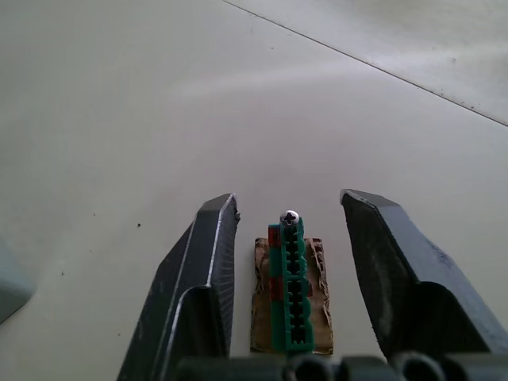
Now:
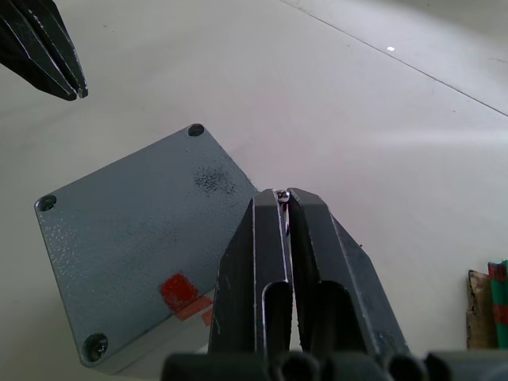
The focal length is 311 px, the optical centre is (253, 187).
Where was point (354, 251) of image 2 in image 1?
on the gripper
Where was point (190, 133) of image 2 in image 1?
moved
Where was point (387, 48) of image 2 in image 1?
out of view
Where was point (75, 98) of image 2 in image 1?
out of view
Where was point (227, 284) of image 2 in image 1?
on the gripper
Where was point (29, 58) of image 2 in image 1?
out of view
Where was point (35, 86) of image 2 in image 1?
out of view
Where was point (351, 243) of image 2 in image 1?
on the gripper
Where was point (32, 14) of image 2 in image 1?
out of view
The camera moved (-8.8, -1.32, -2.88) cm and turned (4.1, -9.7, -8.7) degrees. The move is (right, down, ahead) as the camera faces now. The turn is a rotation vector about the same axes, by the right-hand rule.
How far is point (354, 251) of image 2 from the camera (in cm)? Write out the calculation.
Same point in image 1: it moves with the camera, so can't triangulate
Depth by eye ≈ 6.8 cm
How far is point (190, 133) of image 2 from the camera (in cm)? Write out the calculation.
Same point in image 1: it moved, so can't triangulate
Depth by eye ≈ 13.9 cm
